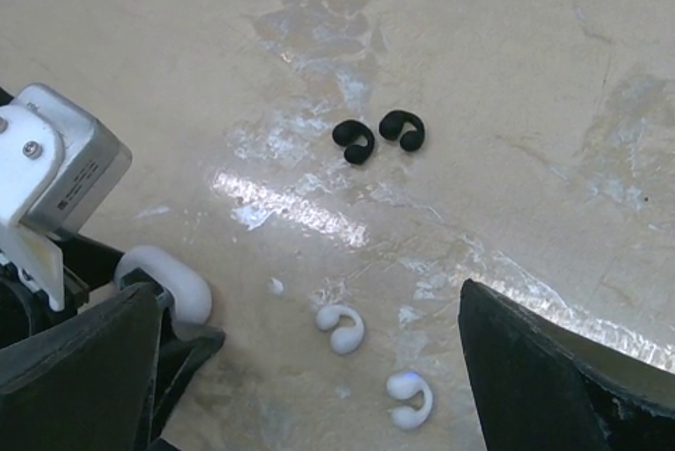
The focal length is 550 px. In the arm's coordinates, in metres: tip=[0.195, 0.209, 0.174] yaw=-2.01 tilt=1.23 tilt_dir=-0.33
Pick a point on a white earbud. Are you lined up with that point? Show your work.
White earbud: at (345, 337)
Going straight down, the gripper lands at: (398, 357)
Error right in the image ≈ -0.025 m
Error up in the image ≈ 0.010 m
Image right, in the arm's axes = (cos(yaw), sin(yaw)) = (cos(-2.01), sin(-2.01)) = (-0.425, -0.905)
Image up, in the arm's axes = (-sin(yaw), cos(yaw)) = (0.905, -0.425)
Move = error right × image right + error up × image up = -0.025 × (-0.425, -0.905) + 0.010 × (0.905, -0.425) = (0.020, 0.018) m
Target = tip + move = (0.195, 0.209) + (0.020, 0.018) = (0.215, 0.227) m
Length of the move = √(0.020² + 0.018²) = 0.027 m
Lined up (within 0.02 m)? 0.027 ≥ 0.02, so no
